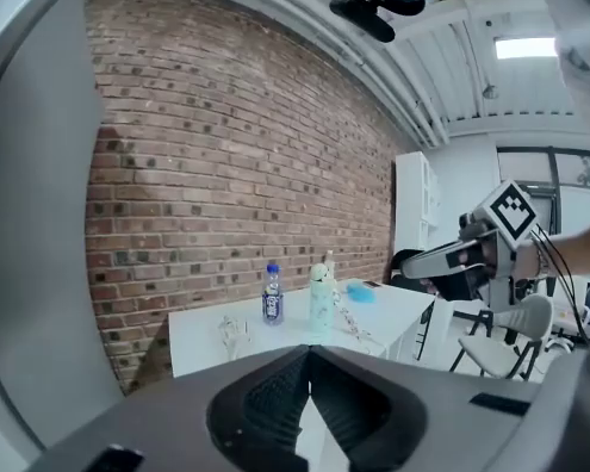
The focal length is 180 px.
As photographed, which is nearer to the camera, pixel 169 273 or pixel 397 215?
pixel 169 273

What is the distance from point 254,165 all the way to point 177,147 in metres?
0.339

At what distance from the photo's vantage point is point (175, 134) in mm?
604

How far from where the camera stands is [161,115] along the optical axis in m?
0.560

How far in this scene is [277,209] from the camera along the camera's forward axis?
2.951 ft

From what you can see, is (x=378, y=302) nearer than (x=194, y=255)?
No

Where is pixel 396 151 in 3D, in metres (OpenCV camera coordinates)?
(1.113, -0.966, 1.794)

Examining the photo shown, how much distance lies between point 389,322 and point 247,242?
68.4cm

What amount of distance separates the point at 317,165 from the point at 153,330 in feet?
3.836

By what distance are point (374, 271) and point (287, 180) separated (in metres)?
1.146

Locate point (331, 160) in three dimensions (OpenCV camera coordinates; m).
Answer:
(0.237, -0.499, 1.141)

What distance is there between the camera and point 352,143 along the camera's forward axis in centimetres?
127.9

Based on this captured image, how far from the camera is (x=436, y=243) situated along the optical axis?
2.148 meters

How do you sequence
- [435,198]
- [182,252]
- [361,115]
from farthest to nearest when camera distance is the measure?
[435,198] → [361,115] → [182,252]

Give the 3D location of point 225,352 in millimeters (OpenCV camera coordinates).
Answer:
(-187, 304, 403)

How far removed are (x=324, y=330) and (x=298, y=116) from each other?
43.06 inches

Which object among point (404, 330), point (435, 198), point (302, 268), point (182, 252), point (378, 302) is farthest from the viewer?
point (435, 198)

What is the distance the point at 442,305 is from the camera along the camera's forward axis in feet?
4.090

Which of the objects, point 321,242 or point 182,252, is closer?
point 182,252

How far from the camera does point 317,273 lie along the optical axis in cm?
52.6

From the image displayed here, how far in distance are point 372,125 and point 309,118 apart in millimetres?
825

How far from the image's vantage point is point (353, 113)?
1.292m

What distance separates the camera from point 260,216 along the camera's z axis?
0.846 meters
